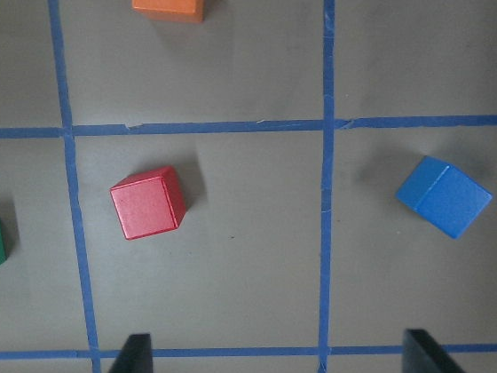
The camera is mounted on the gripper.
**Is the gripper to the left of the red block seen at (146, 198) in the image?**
no

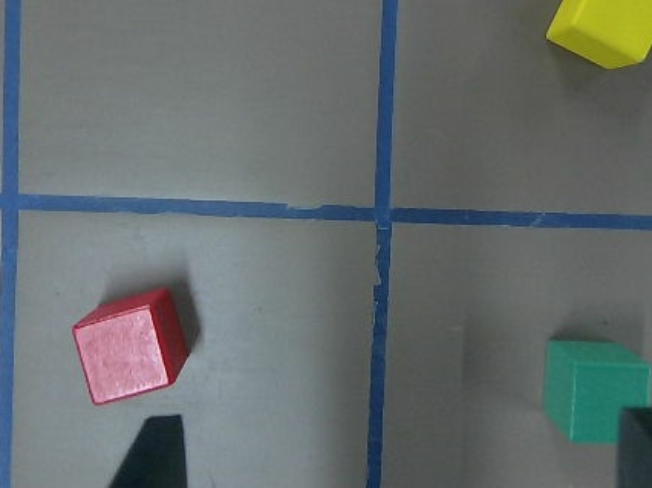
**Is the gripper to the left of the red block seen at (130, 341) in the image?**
no

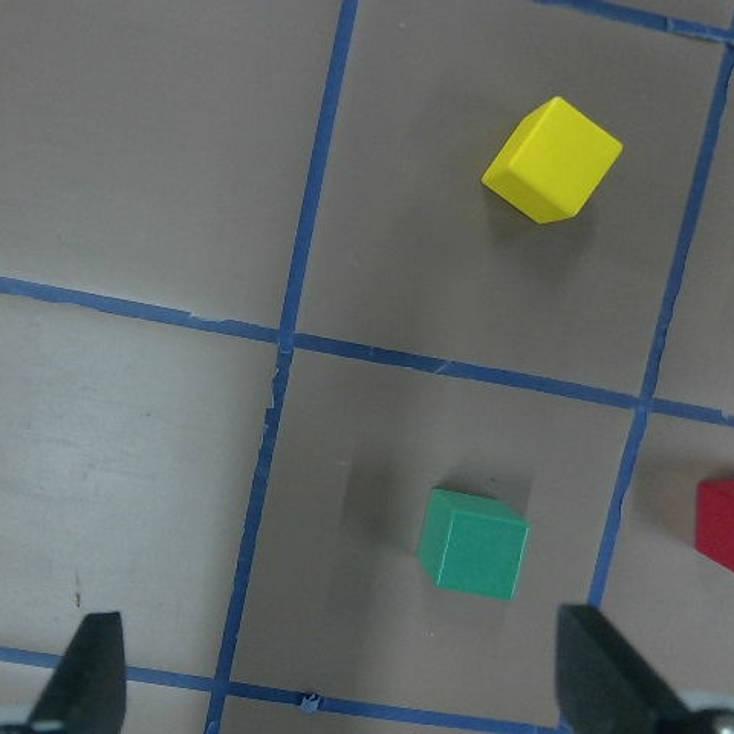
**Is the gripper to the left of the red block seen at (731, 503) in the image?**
yes

